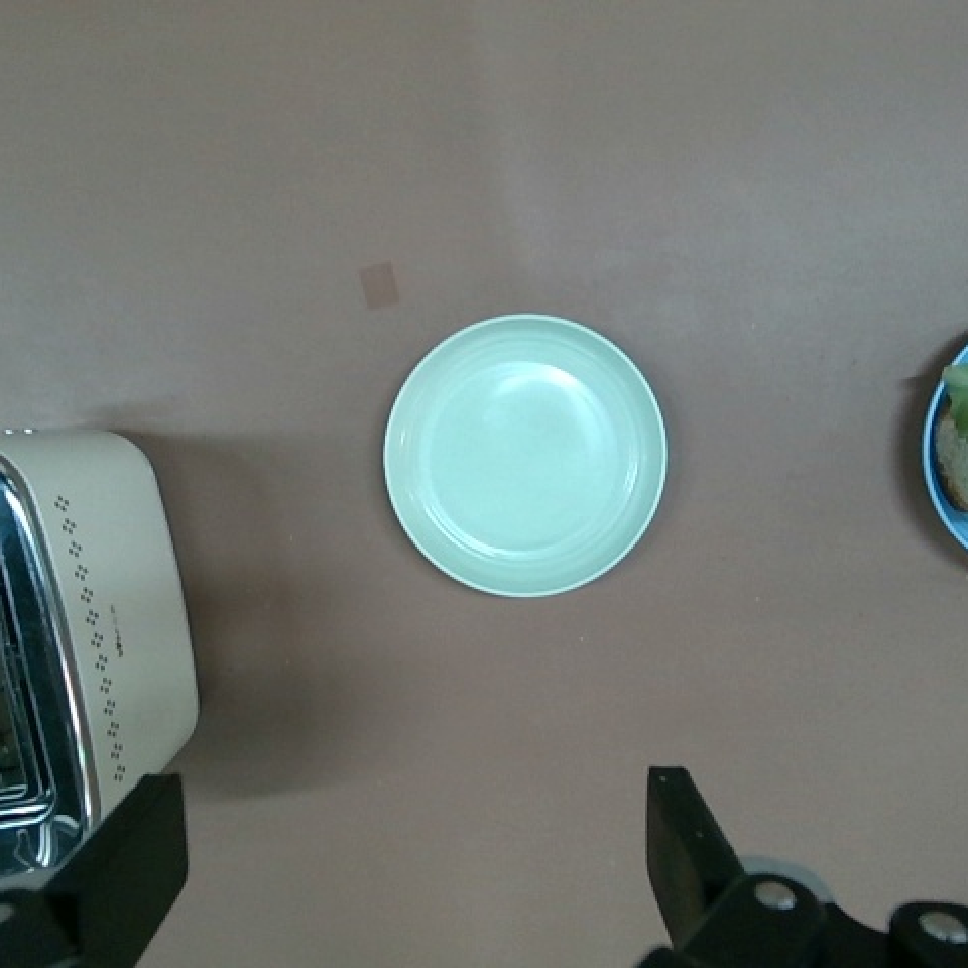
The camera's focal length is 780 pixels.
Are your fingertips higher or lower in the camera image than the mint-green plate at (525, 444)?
Lower.
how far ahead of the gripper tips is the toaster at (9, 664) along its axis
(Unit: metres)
0.239 m.
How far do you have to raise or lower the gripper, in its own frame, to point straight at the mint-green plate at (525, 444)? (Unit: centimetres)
Up by 6.1 cm.
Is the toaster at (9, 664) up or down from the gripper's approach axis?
Down.
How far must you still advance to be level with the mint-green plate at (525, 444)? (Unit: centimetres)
40.9 cm.
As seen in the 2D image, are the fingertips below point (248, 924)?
No.
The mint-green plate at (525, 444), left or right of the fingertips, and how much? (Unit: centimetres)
Right by 4.9 cm.
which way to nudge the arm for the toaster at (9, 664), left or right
Left.
